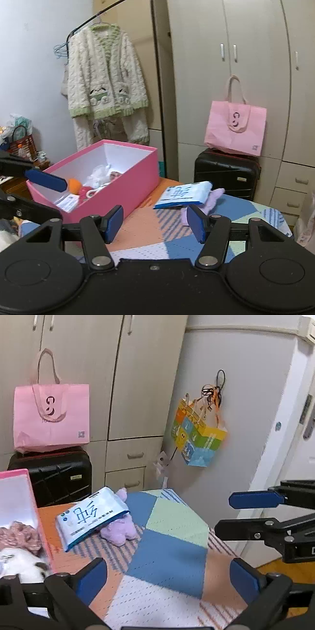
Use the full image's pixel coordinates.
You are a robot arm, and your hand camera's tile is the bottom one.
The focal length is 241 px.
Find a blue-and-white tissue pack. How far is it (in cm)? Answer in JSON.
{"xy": [91, 521], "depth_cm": 39.0}
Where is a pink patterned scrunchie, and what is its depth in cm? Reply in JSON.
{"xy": [9, 535], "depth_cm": 29.3}
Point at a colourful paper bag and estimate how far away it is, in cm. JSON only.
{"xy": [197, 435], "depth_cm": 93.4}
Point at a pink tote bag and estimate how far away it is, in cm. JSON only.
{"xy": [51, 413], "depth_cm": 81.4}
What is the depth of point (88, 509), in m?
0.408
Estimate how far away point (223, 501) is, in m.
1.029
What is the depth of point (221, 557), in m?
0.433
